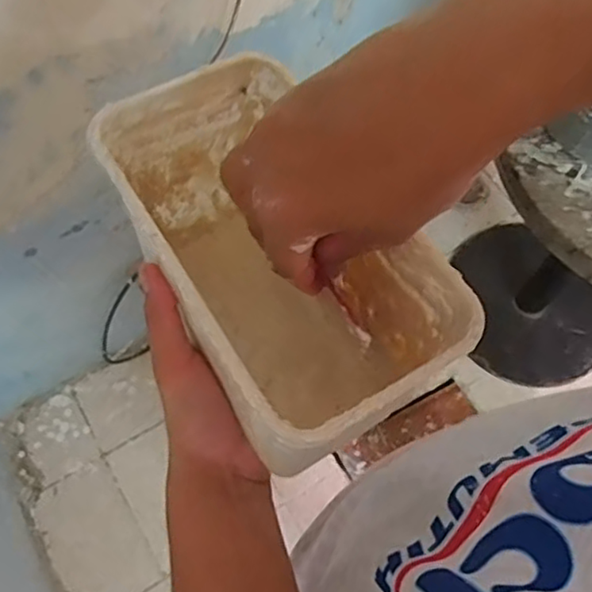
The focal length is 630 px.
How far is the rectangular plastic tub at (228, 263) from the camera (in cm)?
34.1
